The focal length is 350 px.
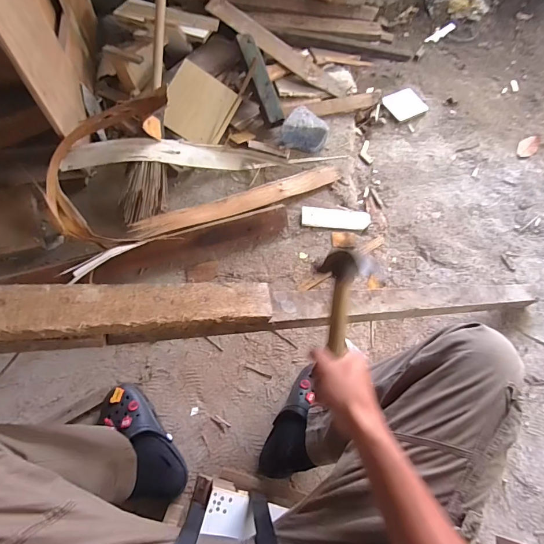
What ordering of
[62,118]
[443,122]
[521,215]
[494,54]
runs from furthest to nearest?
[494,54] → [443,122] → [521,215] → [62,118]

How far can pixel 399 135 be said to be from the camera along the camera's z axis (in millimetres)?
1230

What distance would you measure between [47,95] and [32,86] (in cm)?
5.1

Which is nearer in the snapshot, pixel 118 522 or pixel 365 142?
pixel 118 522

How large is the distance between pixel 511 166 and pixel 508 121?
0.214m

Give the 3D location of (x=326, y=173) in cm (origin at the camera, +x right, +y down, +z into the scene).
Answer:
(16.8, -30.0, 107.6)

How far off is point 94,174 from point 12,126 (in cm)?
33.0

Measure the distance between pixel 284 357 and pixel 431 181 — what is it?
769 mm

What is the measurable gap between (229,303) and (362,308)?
28.1 centimetres

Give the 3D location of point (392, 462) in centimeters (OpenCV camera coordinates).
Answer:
(12.9, 20.6, 37.1)

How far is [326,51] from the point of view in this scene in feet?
4.196

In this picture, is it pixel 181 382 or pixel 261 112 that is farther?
pixel 261 112

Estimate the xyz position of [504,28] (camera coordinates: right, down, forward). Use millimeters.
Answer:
(972, -1016, 1489)

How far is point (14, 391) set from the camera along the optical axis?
775mm

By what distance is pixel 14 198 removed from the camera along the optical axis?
0.919m

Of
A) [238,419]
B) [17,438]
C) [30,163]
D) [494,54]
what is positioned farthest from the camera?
[494,54]

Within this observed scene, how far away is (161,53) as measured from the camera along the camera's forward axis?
1.001 meters

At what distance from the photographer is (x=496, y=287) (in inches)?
35.68

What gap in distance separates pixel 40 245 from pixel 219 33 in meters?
0.852

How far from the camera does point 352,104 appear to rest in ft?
3.953

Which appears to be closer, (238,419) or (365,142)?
(238,419)

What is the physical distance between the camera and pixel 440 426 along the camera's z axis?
16.81 inches

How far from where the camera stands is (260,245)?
971 mm
